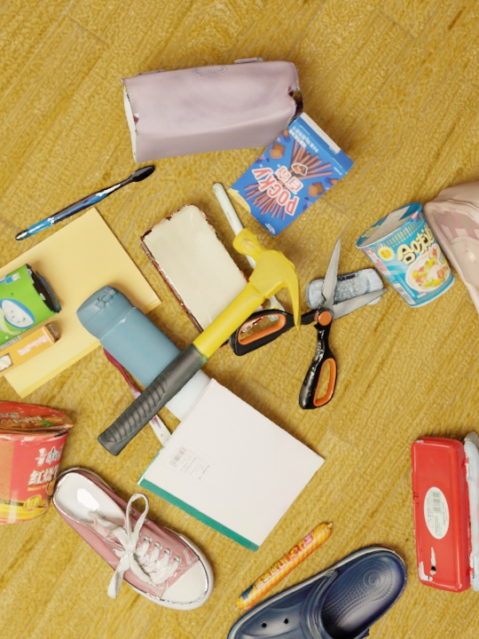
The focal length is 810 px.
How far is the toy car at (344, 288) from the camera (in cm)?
105.8
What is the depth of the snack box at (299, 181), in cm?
98.2
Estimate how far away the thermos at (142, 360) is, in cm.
98.6
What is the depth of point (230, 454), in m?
0.992
